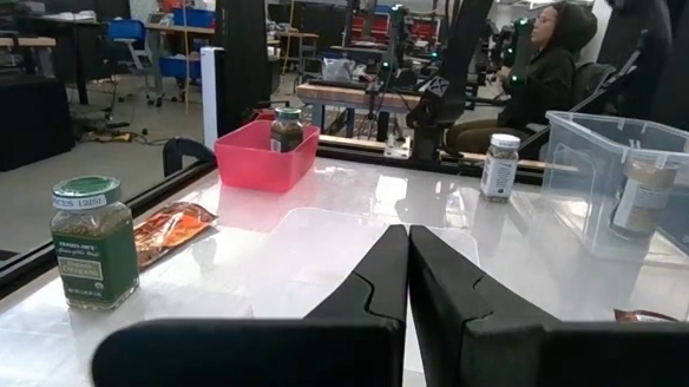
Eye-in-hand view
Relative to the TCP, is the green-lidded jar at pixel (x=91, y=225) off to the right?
No

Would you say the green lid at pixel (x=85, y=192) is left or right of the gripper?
Left

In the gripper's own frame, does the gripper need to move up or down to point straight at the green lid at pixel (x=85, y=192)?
Down

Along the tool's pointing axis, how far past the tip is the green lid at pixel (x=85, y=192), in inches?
6.8 in

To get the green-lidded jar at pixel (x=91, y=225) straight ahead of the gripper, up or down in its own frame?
Down

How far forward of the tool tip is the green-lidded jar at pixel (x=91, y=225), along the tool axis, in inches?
6.7 in

